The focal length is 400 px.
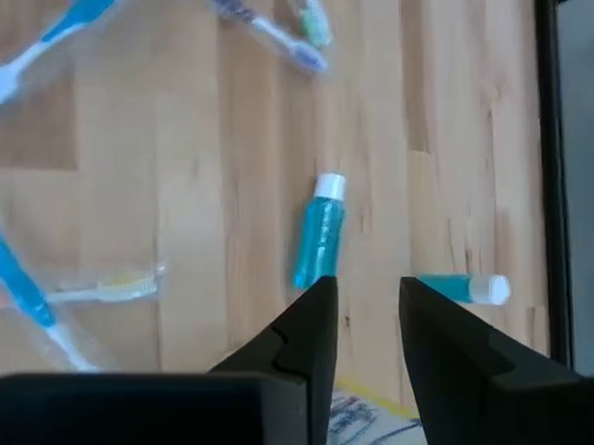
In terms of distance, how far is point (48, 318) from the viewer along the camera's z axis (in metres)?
0.228

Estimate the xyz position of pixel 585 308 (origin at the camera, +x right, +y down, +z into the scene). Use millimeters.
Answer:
(1628, 485, 2118)

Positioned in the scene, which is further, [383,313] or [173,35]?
[383,313]

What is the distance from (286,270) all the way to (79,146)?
0.518 ft

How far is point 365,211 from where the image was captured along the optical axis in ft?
1.133

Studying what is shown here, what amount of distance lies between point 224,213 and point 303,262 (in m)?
0.068

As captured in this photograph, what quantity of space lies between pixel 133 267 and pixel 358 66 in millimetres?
243

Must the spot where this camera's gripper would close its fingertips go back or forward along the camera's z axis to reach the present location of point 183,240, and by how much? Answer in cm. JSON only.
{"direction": "forward", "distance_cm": 16.7}

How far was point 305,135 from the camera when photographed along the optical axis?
0.321 m

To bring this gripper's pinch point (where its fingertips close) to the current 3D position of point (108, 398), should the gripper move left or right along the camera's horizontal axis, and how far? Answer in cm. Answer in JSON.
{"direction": "left", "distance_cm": 3.6}

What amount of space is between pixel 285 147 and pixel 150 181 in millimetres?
101

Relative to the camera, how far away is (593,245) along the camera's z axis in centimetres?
217.7

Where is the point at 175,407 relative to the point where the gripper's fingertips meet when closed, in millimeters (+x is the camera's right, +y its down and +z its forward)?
(-30, -3, -71)

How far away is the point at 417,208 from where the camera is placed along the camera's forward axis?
0.374 m

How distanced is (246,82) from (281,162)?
0.064 meters

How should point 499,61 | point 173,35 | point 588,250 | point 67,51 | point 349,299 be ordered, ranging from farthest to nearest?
point 588,250, point 499,61, point 349,299, point 173,35, point 67,51

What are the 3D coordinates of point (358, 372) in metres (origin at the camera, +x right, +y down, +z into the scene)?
(0.052, 0.127, 0.336)

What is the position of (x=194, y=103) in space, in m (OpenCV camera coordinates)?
(-0.069, -0.082, 0.282)

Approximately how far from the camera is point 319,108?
32.8 cm

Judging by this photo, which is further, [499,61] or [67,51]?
[499,61]

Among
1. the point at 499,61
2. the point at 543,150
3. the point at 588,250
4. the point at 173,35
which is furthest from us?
the point at 588,250

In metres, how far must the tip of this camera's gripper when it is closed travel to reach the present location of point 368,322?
0.248

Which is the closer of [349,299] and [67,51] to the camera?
[67,51]

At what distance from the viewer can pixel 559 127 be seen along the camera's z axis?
18.61 inches

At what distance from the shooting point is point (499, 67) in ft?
1.443

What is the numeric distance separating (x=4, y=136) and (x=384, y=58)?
291 millimetres

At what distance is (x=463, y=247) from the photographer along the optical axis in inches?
15.83
